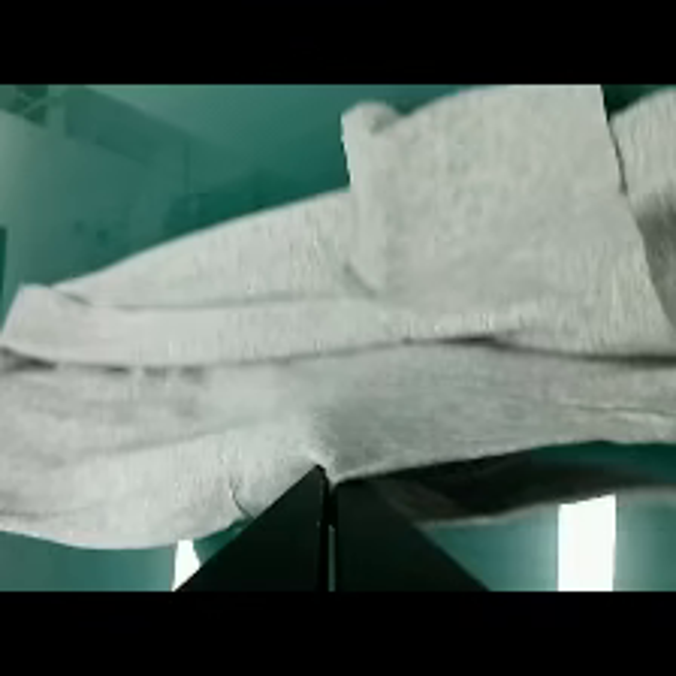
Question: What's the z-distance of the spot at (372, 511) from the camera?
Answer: Close to 134 mm.

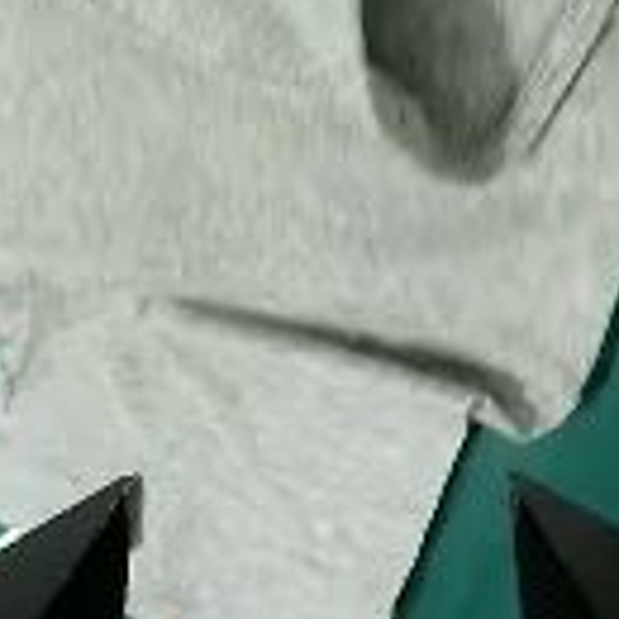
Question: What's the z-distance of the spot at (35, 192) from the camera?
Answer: Close to 350 mm.

